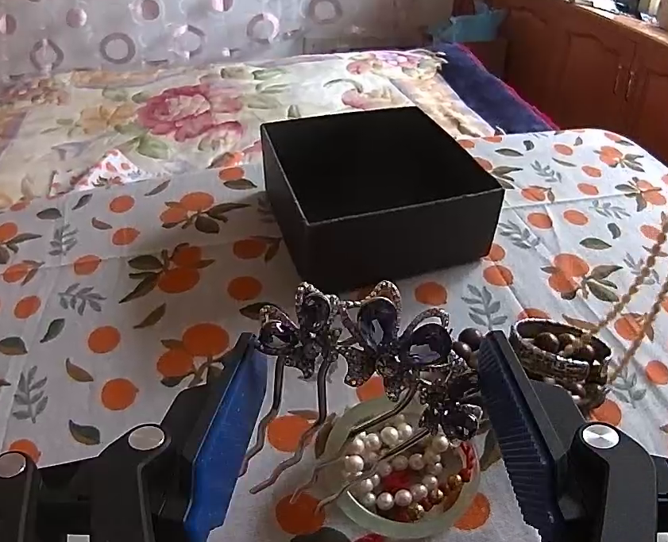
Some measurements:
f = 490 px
At which pixel can you see an open black square box, and how far away, in centimeters? Answer: [380, 189], 38.2 cm
